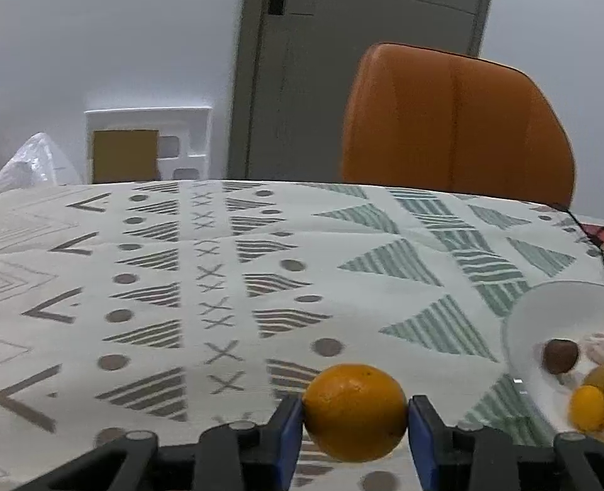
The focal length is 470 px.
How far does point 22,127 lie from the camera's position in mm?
1474

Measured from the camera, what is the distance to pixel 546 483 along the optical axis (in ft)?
0.268

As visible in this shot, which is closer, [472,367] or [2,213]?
[472,367]

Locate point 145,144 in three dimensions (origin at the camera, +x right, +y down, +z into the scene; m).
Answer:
(-0.550, -0.357, 1.547)

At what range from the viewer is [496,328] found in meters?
0.302

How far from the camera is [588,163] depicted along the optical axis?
3.518 feet

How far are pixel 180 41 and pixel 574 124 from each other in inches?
49.79

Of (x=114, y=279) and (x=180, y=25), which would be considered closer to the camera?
(x=114, y=279)

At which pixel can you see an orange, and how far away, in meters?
(355,411), 0.132 meters

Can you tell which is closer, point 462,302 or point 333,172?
point 462,302

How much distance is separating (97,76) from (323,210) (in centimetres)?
137.7

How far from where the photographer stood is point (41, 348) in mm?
243

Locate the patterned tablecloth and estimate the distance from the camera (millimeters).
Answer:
(48, 278), 309 millimeters

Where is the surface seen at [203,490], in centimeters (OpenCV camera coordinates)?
(-1.8, 4.1, 7.1)

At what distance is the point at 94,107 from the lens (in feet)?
4.940

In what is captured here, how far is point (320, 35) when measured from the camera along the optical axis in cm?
151.5

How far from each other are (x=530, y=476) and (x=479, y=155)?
0.789 meters

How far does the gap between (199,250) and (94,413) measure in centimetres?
17.0

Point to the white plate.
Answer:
(602, 310)

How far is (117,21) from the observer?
138.1cm
